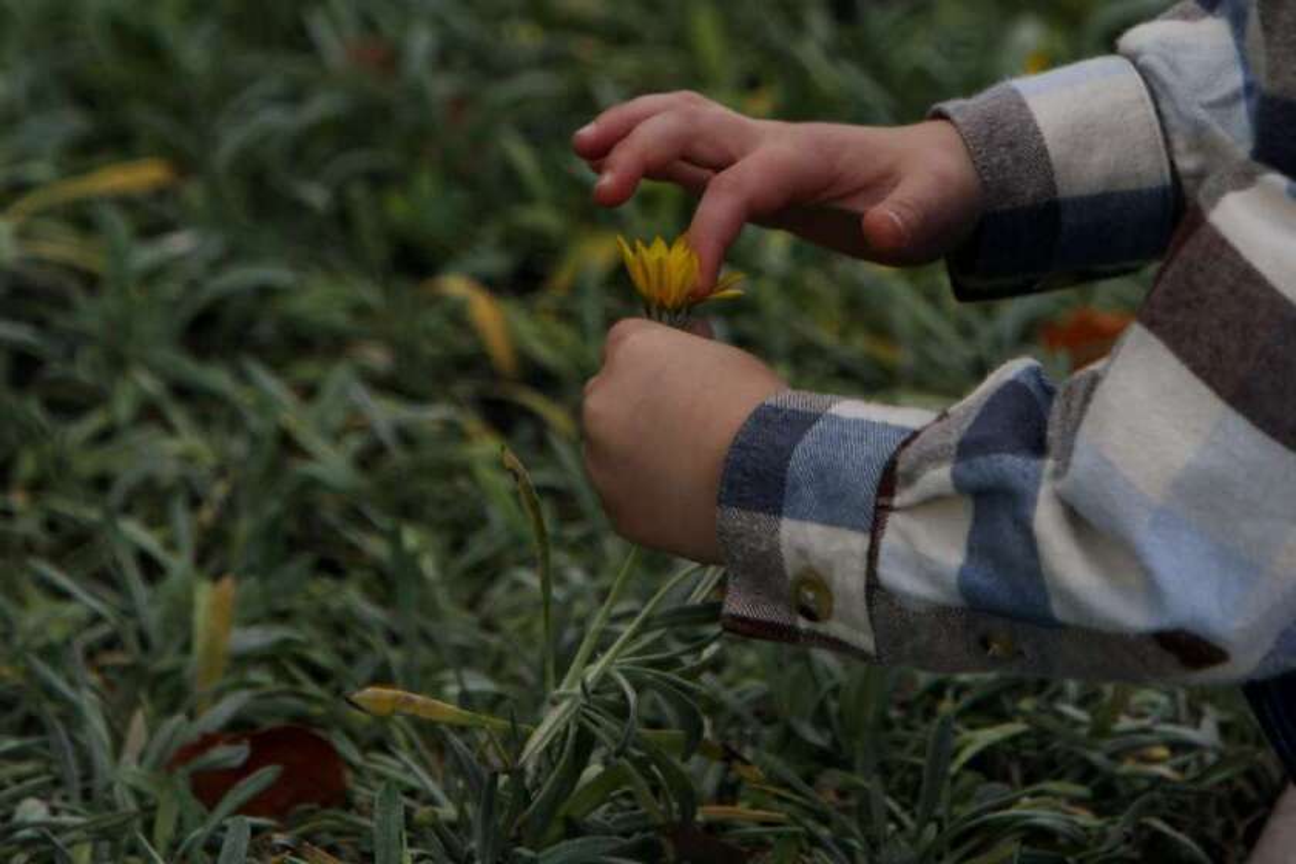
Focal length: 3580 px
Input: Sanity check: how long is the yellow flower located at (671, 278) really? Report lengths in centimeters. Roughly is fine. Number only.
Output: 4
